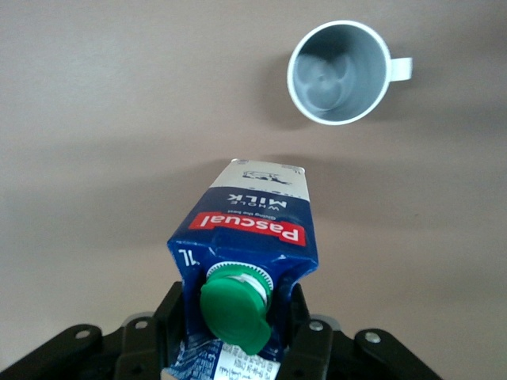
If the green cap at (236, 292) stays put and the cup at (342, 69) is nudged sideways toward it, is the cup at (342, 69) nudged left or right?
Left

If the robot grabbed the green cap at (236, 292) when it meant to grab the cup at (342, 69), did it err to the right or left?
Left

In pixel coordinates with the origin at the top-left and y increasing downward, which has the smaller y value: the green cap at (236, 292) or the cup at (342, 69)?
The cup

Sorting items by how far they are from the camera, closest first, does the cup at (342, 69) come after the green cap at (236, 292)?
Yes

